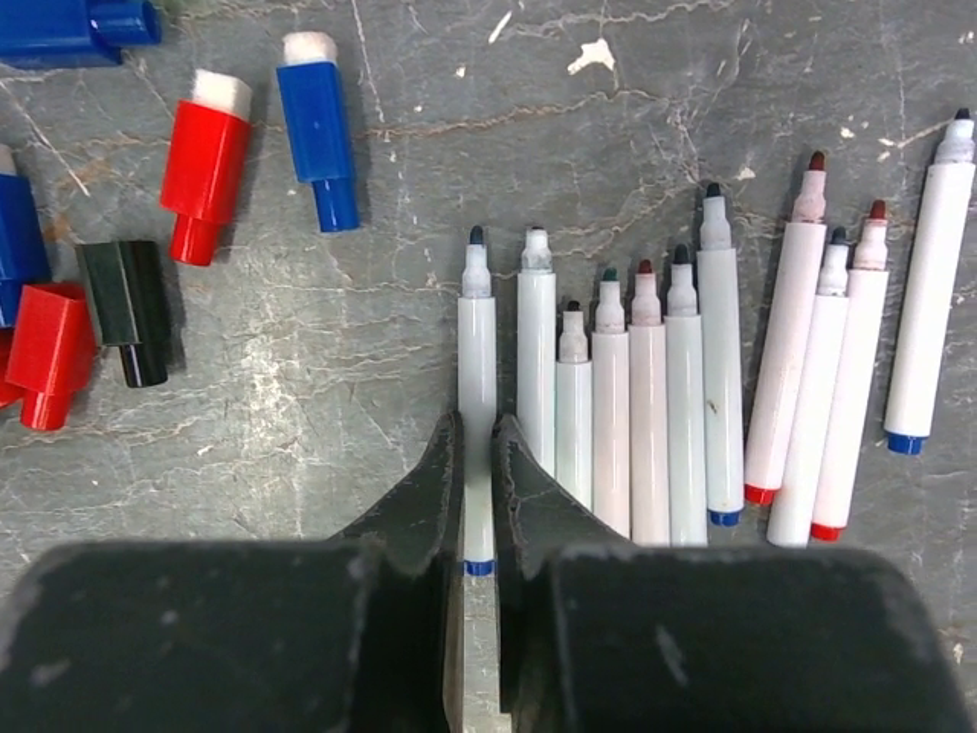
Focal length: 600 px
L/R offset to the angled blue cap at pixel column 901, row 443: Right by 11 cm.
